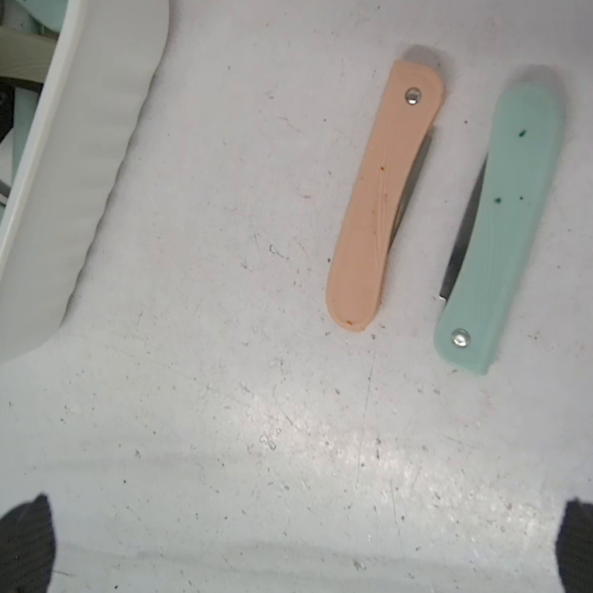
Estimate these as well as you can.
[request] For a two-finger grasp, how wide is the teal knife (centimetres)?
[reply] approximately 2.4 cm
